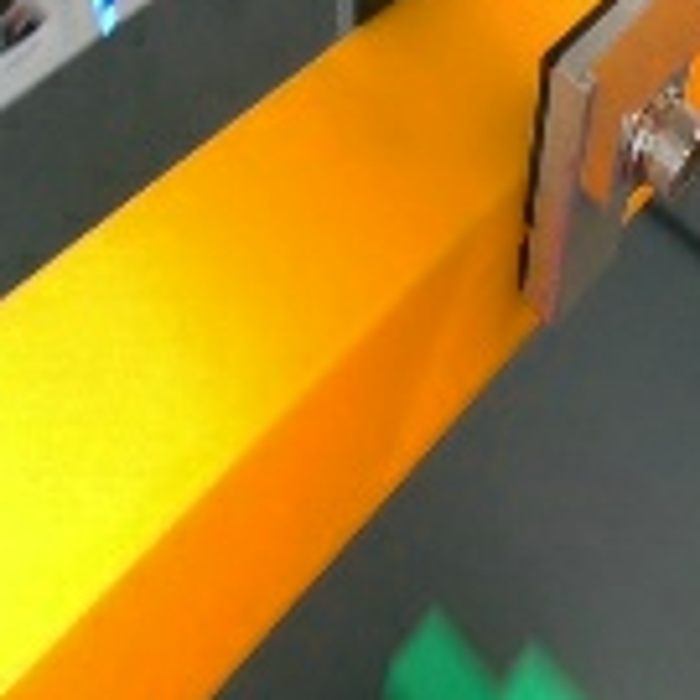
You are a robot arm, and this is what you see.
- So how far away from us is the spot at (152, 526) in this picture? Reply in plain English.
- In this image, the depth of the spot at (152, 526) is roughly 10.4 centimeters.
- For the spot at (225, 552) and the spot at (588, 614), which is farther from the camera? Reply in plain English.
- In this photo, of the spot at (225, 552) and the spot at (588, 614), the more distant one is the spot at (588, 614).
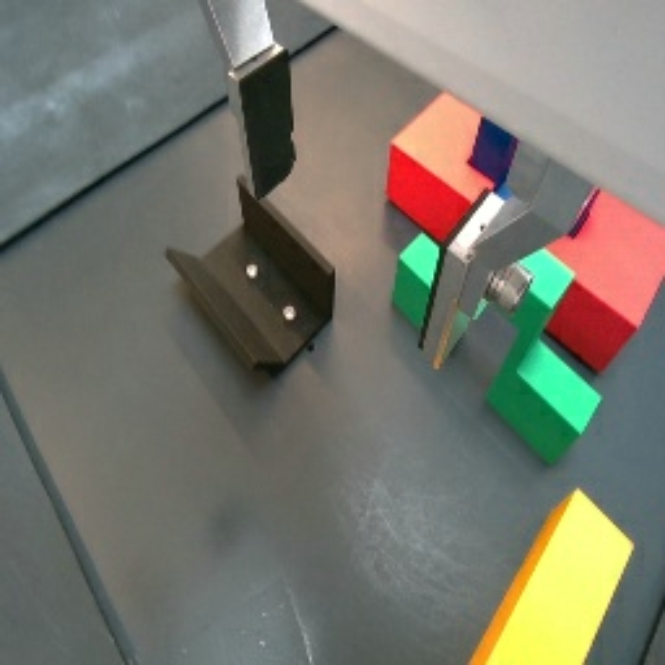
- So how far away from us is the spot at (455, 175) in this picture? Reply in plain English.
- In this image, the depth of the spot at (455, 175) is roughly 36.2 centimeters.
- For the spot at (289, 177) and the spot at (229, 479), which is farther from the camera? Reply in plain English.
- In this photo, of the spot at (289, 177) and the spot at (229, 479), the more distant one is the spot at (289, 177).
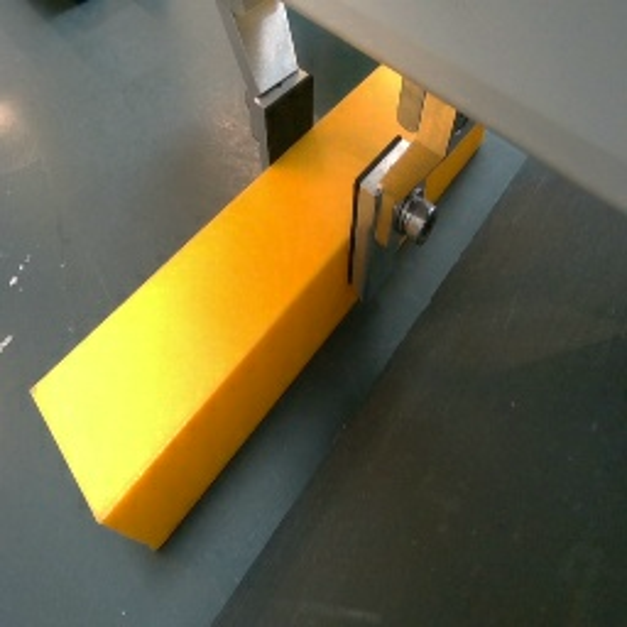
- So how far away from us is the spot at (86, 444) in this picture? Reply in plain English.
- In this image, the depth of the spot at (86, 444) is roughly 9.4 centimeters.
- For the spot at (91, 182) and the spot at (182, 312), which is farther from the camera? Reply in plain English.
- In this photo, of the spot at (91, 182) and the spot at (182, 312), the more distant one is the spot at (91, 182).
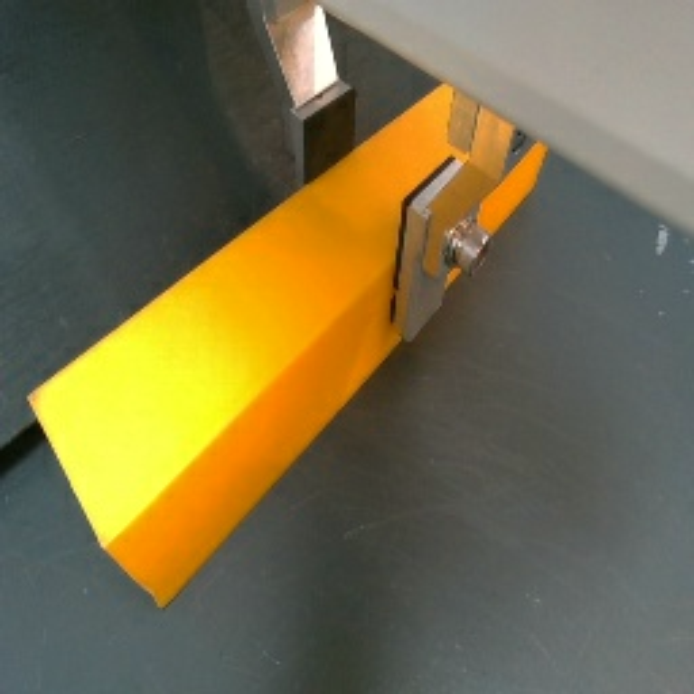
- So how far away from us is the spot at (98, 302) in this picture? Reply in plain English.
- In this image, the depth of the spot at (98, 302) is roughly 13.5 centimeters.
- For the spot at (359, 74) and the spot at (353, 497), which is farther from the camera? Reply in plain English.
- In this photo, of the spot at (359, 74) and the spot at (353, 497), the more distant one is the spot at (359, 74).
